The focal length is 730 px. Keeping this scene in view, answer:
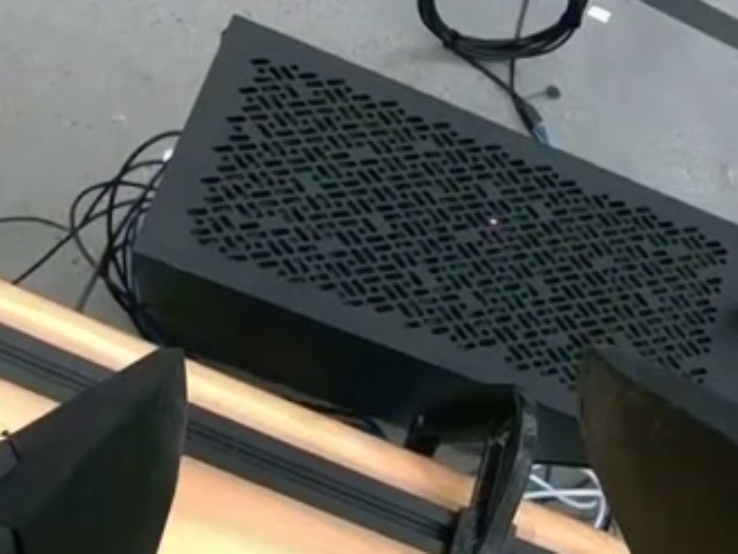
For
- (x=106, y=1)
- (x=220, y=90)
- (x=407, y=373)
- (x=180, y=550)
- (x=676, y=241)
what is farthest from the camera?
(x=106, y=1)

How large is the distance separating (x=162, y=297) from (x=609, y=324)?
416 mm

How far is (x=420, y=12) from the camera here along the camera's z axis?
50.18 inches

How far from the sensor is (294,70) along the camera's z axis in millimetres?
657

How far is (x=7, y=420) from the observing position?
0.287m

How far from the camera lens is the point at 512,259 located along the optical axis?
68.2 centimetres

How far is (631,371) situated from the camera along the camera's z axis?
96mm

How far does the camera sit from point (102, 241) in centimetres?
111.0

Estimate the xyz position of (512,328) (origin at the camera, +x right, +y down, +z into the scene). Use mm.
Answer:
(127, 46, 669)

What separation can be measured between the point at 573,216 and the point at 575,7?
0.674 metres

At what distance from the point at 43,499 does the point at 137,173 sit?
0.985m

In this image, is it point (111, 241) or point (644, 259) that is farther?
point (111, 241)

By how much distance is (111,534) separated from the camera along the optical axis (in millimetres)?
76

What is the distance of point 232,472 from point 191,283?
33.7 centimetres

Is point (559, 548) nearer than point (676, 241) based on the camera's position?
Yes

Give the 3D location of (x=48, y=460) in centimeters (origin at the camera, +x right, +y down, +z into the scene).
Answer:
(-3.1, 1.8, 6.7)

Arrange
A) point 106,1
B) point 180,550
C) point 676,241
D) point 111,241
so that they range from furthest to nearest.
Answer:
point 106,1
point 111,241
point 676,241
point 180,550

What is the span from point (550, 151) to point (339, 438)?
476mm

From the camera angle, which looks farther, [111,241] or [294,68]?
[111,241]

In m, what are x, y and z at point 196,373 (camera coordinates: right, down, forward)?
(-0.075, 0.042, 0.311)

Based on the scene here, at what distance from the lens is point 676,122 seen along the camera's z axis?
152.1 cm

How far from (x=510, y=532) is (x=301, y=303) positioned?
347 millimetres

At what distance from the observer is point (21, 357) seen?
28.7cm
